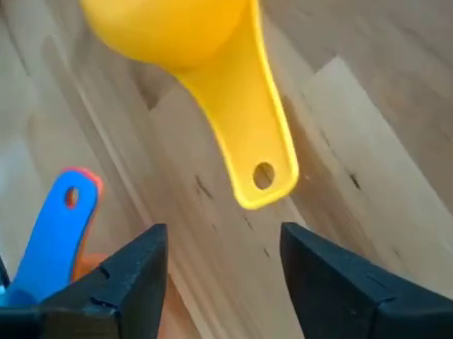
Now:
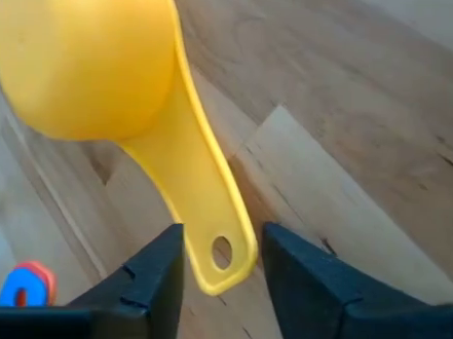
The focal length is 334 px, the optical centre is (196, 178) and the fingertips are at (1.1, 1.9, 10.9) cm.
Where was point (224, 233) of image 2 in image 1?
[268, 160]
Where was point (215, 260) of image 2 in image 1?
[255, 182]
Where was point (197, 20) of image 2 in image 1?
out of view
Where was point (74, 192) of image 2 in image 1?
[115, 115]
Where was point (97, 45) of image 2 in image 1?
out of view
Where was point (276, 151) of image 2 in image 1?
[327, 96]
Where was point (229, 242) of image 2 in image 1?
[273, 167]
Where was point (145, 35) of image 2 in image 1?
out of view
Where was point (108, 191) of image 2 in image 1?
[152, 117]
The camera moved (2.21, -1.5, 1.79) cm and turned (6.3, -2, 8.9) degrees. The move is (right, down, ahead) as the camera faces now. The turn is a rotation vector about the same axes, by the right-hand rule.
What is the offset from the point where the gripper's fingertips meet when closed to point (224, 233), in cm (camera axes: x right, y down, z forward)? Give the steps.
In image 1: (268, 160)
Lens distortion: small
Corrected for the turn = (268, 160) rotated by (-6.3, 2, -8.9) degrees = (279, 185)
Parallax in x = 279 - 224 = 55 px
Pixels from centre = 279 - 196 = 83 px
Depth = (focal length × move right - pixels from centre × move ahead) / parallax = (334 × 2.21 - 83 × 1.79) / 55 = (738.14 - 148.57) / 55 = 589.57 / 55 = 10.7 cm
Right of the camera = (x - centre x) × depth / focal length = (224 - 196) × 10.7 / 334 = 0.9 cm
Down from the camera = (y - centre y) × depth / focal length = (233 - 178) × 10.7 / 334 = 1.8 cm
Offset = (right, down, depth) - fingertips = (0.9, 1.8, 10.7) - (1.1, 1.9, 10.9) = (-0.2, -0.1, -0.2) cm
Between the fingers? yes
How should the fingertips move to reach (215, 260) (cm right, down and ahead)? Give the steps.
In image 1: (255, 182)
Lens distortion: small
Corrected for the turn = (255, 182) rotated by (-6.3, 2, -8.9) degrees = (270, 209)
Parallax in x = 270 - 215 = 55 px
Pixels from centre = 270 - 196 = 74 px
Depth = (focal length × move right - pixels from centre × move ahead) / parallax = (334 × 2.21 - 74 × 1.79) / 55 = (738.14 - 132.46) / 55 = 605.68 / 55 = 11.0 cm
Right of the camera = (x - centre x) × depth / focal length = (215 - 196) × 11.0 / 334 = 0.6 cm
Down from the camera = (y - centre y) × depth / focal length = (260 - 178) × 11.0 / 334 = 2.7 cm
Offset = (right, down, depth) - fingertips = (0.6, 2.7, 11.0) - (1.1, 1.9, 10.9) = (-0.5, 0.8, 0.1) cm
Between the fingers? yes
